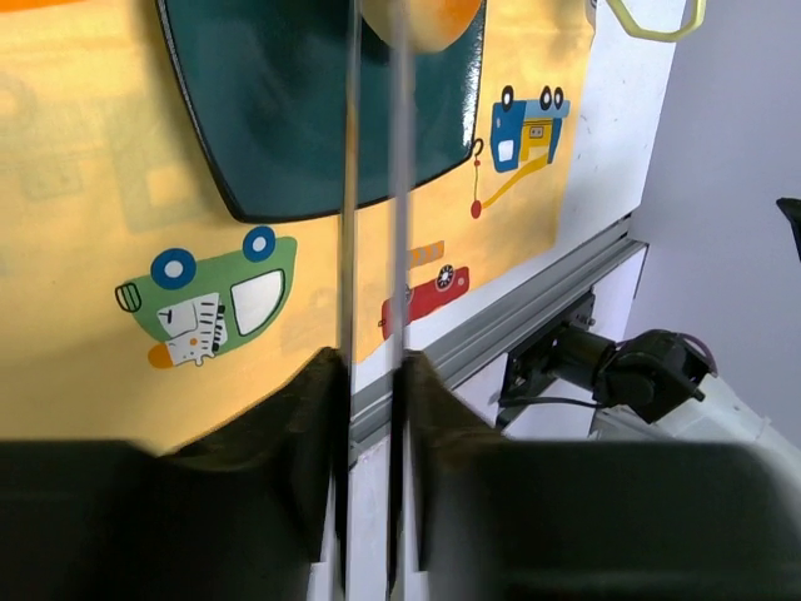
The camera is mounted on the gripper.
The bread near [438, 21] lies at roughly 21.2 cm from the camera.
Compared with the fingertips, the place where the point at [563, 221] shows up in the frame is higher.
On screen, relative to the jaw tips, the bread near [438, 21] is higher.
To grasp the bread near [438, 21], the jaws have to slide right.
